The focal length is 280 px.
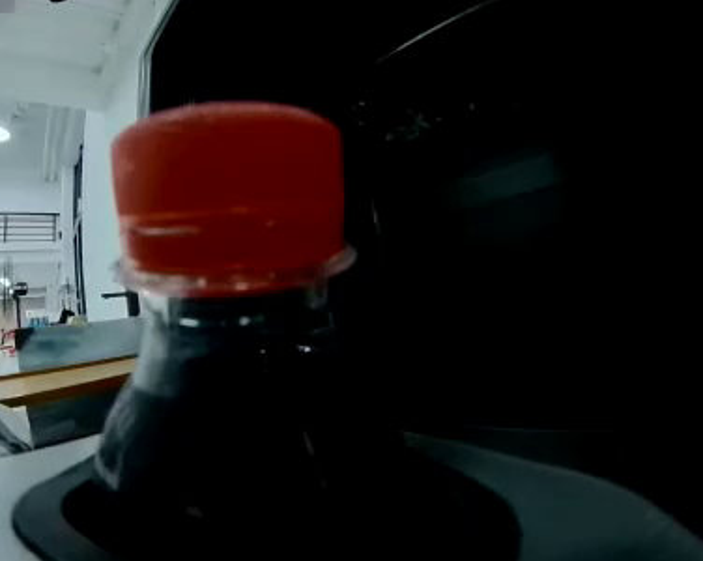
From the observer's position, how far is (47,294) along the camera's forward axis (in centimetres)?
362.8

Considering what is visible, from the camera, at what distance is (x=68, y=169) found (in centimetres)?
402.5

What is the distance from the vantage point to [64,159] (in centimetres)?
385.9

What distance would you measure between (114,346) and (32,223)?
690.6cm

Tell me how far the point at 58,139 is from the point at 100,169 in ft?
14.32

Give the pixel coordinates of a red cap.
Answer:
[227,187]

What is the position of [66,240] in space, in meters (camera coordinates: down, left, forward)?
(-0.925, 5.675, 3.809)

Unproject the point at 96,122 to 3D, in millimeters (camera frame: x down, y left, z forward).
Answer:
(-1597, 2277, 1752)

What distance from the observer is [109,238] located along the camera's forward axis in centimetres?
143.8

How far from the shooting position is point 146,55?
0.17 metres

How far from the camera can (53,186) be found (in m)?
3.93

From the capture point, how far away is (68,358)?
0.52 m

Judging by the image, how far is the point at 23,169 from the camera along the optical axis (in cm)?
319.3
